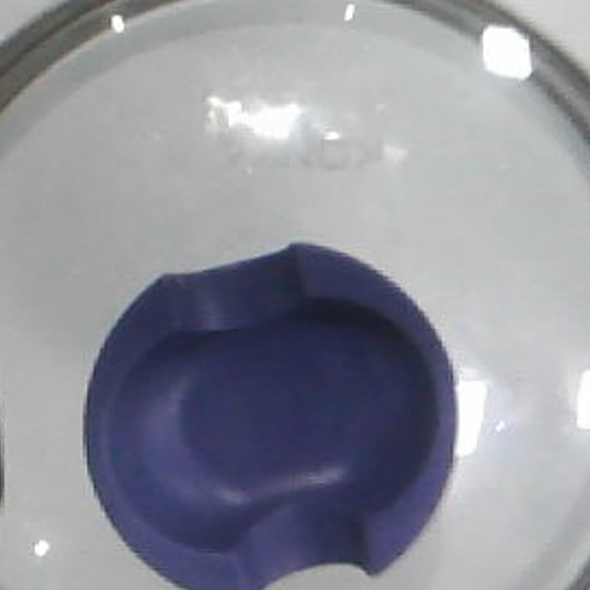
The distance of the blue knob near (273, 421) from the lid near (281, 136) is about 6.9 centimeters.
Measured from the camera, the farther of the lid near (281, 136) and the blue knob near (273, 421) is the lid.
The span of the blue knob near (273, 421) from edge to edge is 6.0 centimeters.
